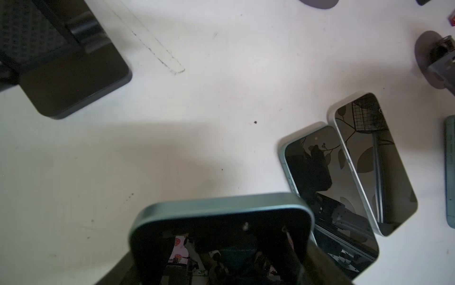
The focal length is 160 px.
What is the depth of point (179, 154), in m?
0.142
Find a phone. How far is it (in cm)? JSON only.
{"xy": [259, 226], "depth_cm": 6.0}
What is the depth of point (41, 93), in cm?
11.9
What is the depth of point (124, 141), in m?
0.134
